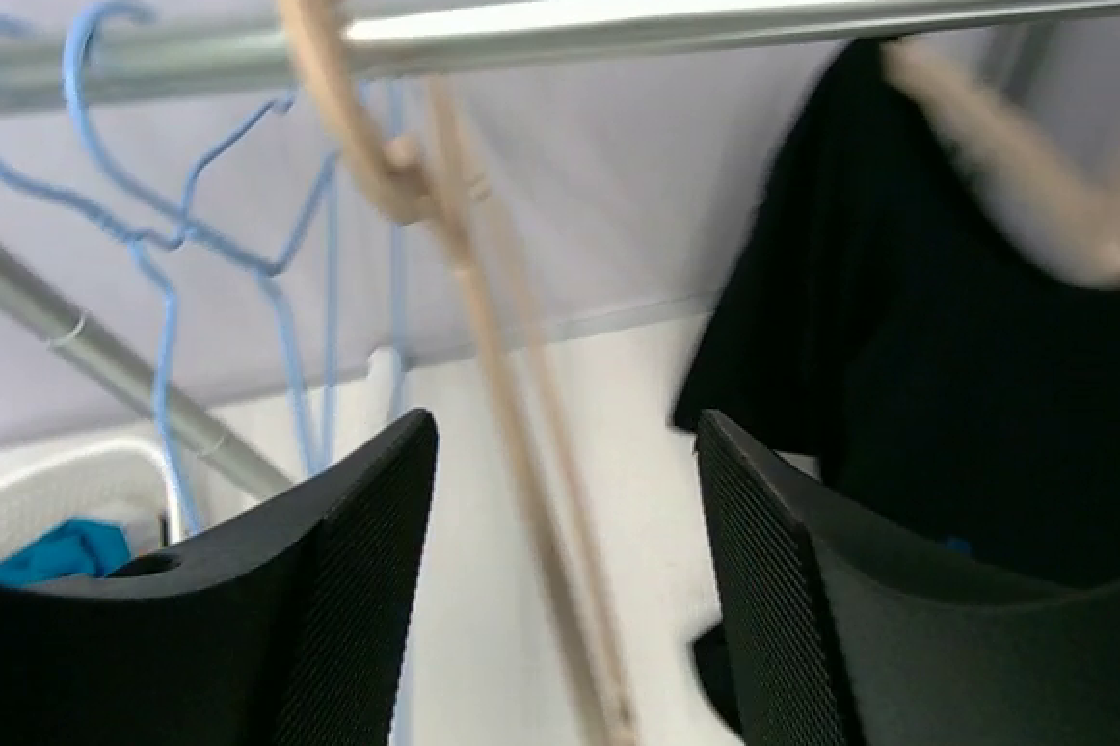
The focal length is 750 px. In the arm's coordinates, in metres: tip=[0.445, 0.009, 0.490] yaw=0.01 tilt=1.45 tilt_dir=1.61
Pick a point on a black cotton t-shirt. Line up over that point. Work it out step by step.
Black cotton t-shirt: pixel (914, 365)
Going straight down, the gripper lands at: (689, 687)
Error right in the picture: about 0.136 m
Error up in the picture: about 0.118 m
Picture right, in the arm's axes = (cos(yaw), sin(yaw)) = (cos(0.01), sin(0.01)) = (1.000, 0.010)
Picture up, in the arm's axes = (-sin(yaw), cos(yaw)) = (-0.010, 1.000)
Move = error right * picture right + error up * picture up = 0.136 * (1.000, 0.010) + 0.118 * (-0.010, 1.000) = (0.135, 0.119) m
Target = tip + move = (0.445, 0.009) + (0.135, 0.119) = (0.580, 0.128) m
Distance to move = sqrt(0.135^2 + 0.119^2) = 0.180 m
Lined up before the move (within 0.02 m)? 0.180 >= 0.02, so no
